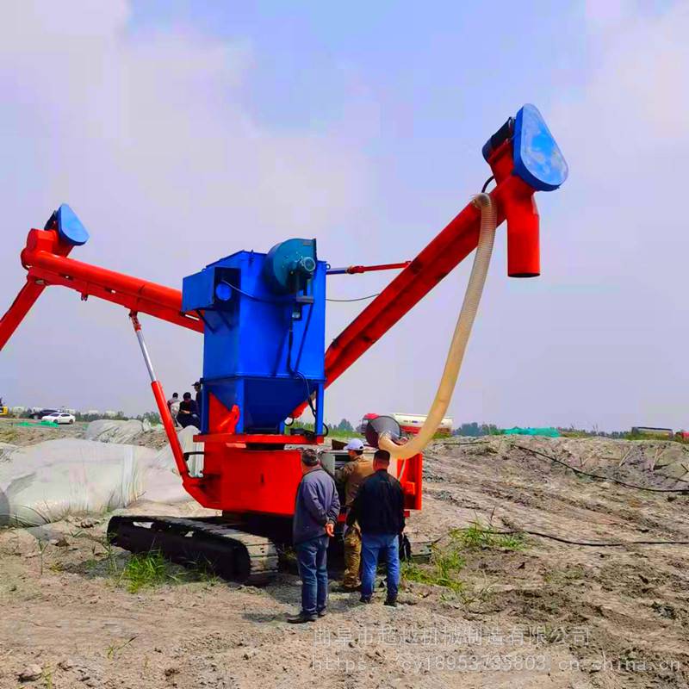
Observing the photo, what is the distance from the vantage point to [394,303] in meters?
8.35

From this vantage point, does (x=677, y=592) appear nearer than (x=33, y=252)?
Yes

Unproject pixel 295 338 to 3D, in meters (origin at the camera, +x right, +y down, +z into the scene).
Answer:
(-0.51, -0.06, 8.41)

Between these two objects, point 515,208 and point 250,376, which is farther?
point 250,376

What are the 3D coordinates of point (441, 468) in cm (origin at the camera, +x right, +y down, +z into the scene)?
(216, 277, 1794)

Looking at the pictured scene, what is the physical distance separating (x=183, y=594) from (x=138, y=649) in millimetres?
1745

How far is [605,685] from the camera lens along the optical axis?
5.38 metres

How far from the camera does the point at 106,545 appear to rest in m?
9.78

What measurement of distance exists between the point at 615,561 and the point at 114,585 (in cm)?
581

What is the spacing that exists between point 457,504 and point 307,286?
7.06 metres

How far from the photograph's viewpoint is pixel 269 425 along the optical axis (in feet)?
28.6

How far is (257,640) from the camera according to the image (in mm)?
5922

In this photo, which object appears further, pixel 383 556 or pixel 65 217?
pixel 65 217

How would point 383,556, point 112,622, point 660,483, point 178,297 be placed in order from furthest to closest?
1. point 660,483
2. point 178,297
3. point 383,556
4. point 112,622

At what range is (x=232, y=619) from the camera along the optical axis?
6582 mm

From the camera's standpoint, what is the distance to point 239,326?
8.20 metres

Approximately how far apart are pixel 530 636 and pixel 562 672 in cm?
76

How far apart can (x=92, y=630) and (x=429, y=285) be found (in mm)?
4361

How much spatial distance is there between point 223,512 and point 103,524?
2689mm

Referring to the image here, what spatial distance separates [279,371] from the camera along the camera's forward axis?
27.5 ft

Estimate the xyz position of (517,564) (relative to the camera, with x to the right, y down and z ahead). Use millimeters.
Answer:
(1962, 2500, 9148)

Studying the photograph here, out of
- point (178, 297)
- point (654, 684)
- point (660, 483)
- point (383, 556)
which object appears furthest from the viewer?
point (660, 483)

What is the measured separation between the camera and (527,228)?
6.74 meters
